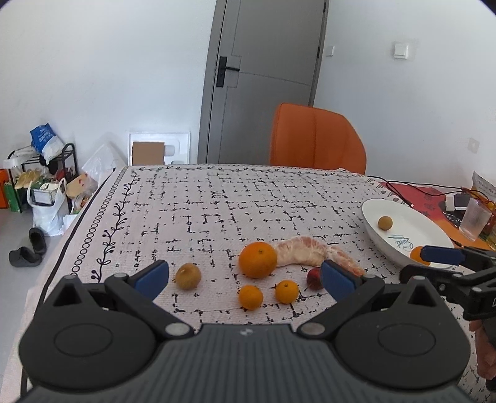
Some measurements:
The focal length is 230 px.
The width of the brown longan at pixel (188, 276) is 1.0 inches.
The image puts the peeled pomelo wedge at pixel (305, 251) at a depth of 11.1 inches.
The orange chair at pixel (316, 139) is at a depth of 34.7 inches.
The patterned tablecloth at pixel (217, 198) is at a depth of 15.4 inches.
